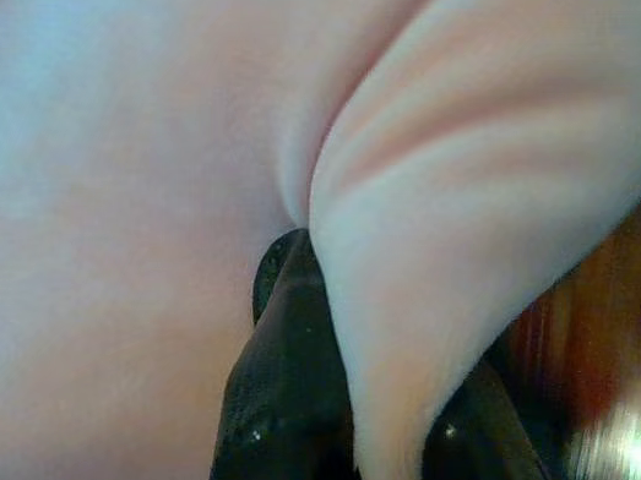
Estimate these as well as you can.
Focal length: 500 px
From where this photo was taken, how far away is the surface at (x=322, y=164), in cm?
7.5
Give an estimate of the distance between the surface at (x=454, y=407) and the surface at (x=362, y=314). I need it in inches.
0.6
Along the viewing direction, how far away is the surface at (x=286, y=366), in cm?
5.9
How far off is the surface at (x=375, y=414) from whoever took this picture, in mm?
57
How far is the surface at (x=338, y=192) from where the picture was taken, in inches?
2.7
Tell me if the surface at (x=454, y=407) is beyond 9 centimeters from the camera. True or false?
false
